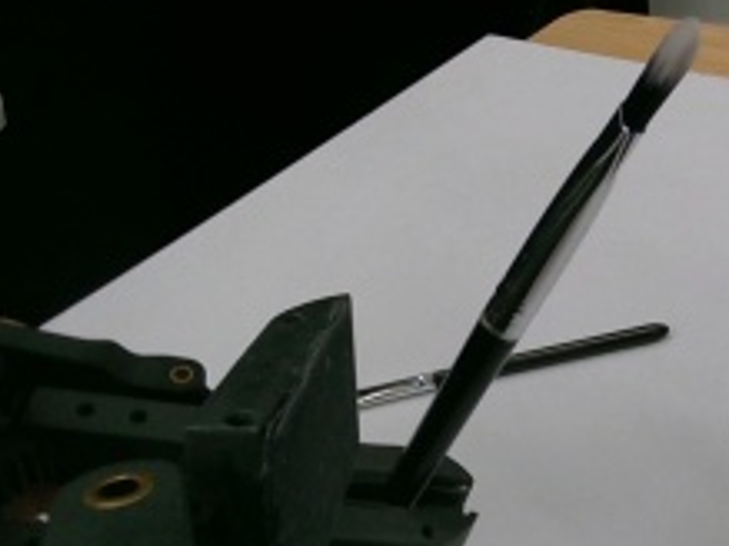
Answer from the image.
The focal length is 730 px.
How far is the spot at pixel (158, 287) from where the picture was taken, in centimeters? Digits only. 46.7
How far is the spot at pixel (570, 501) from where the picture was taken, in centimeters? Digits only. 24.6
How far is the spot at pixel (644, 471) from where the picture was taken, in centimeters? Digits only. 24.3
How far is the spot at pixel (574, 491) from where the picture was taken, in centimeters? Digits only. 24.9
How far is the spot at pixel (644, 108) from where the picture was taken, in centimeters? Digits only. 8.7
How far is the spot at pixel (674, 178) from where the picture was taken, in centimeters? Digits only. 35.9
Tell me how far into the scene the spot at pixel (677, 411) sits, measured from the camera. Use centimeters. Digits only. 25.5
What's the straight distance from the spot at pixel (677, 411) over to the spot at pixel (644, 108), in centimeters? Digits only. 20.1
